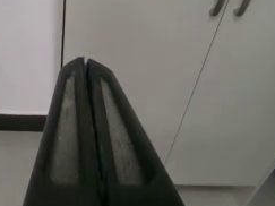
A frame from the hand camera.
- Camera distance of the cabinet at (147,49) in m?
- 0.581 m.
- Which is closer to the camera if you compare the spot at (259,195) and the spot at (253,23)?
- The spot at (253,23) is nearer the lens.
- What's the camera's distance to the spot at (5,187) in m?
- It's roughly 0.912 m from the lens.
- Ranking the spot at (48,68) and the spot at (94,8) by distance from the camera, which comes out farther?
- The spot at (48,68) is further.
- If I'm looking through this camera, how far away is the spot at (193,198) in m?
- 0.999 m from the camera.
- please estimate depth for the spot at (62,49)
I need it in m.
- Estimated at 0.541 m.
